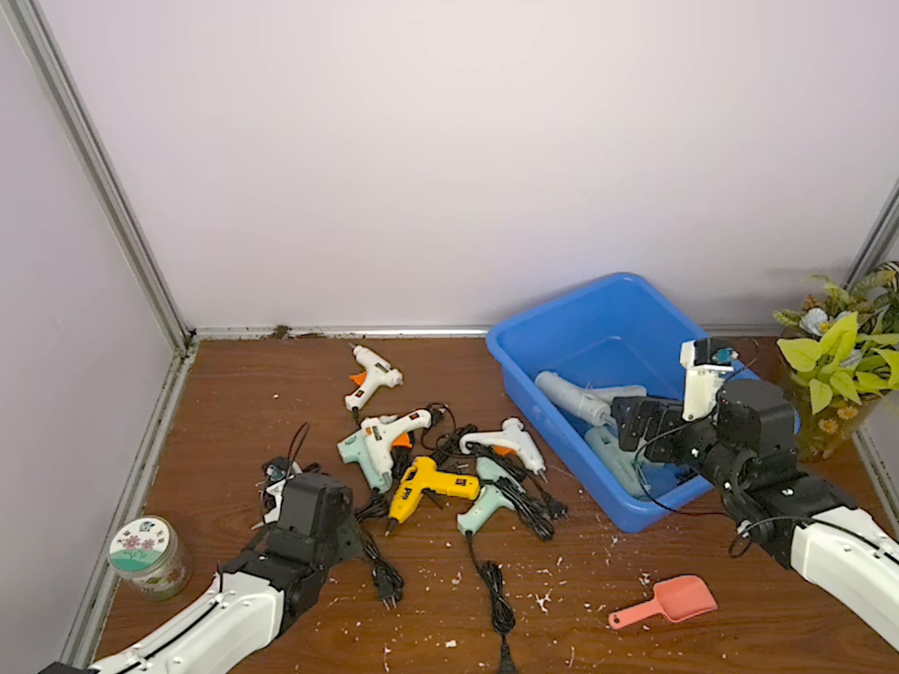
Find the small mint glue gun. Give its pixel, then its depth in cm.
(493, 497), 99.3 cm
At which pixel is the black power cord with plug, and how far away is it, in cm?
(504, 616), 89.7 cm
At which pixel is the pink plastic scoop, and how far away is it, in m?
(687, 595), 0.912 m
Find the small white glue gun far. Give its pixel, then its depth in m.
(377, 372), 1.174 m
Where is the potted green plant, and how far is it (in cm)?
(839, 347), 87.2 cm
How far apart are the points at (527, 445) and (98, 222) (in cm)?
74.6
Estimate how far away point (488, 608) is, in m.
0.909
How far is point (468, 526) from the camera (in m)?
0.973
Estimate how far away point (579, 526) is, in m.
0.996
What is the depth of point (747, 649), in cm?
87.7
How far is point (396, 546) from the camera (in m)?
0.979
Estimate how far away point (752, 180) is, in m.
1.019
